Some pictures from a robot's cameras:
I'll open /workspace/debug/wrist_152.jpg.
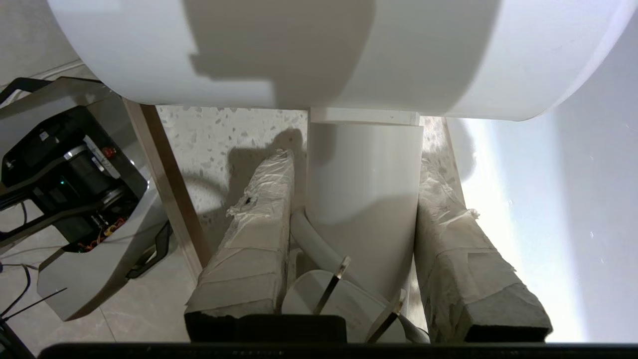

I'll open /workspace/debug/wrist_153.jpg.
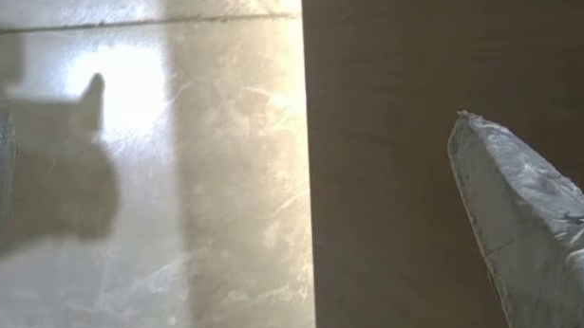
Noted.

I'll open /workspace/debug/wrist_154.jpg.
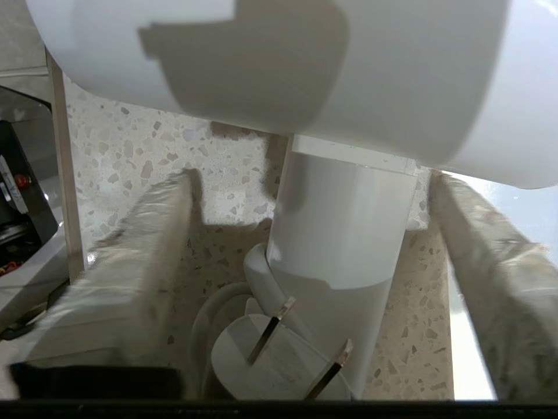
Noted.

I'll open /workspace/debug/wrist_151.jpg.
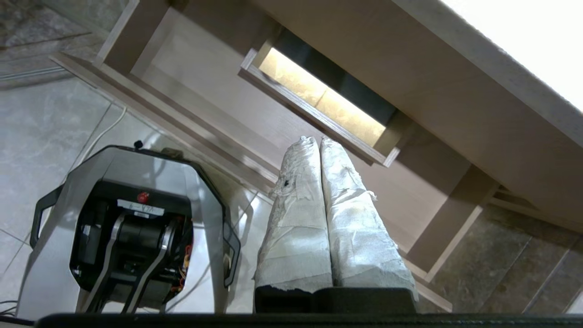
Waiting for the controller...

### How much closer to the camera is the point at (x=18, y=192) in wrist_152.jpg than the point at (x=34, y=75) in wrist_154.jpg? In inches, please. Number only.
5.9

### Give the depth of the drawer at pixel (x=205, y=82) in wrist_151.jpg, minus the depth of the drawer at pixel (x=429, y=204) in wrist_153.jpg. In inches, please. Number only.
17.7

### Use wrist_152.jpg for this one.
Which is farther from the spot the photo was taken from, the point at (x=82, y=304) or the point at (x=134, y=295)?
point at (x=134, y=295)

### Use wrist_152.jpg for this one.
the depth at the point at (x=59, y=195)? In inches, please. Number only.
34.6

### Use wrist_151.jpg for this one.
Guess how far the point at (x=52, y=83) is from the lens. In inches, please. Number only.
36.3

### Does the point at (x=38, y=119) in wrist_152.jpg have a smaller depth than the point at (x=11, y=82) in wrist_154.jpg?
yep

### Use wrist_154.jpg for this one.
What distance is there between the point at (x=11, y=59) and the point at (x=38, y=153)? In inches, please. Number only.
17.2

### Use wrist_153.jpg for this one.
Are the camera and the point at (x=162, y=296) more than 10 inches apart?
yep

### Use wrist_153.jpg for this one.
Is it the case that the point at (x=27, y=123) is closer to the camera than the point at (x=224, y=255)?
yep

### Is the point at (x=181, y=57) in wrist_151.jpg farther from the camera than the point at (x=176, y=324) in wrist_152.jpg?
nope

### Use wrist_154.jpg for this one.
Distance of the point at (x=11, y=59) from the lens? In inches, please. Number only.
39.5

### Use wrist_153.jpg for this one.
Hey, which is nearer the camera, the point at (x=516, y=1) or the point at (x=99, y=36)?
point at (x=516, y=1)

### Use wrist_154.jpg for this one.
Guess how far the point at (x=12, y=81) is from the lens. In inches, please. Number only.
39.7

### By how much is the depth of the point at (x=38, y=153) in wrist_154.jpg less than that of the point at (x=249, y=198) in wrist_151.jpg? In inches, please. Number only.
11.4

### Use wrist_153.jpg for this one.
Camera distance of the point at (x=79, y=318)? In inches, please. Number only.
24.8

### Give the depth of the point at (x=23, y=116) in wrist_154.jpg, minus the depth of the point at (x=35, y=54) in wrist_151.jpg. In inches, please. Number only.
-5.2

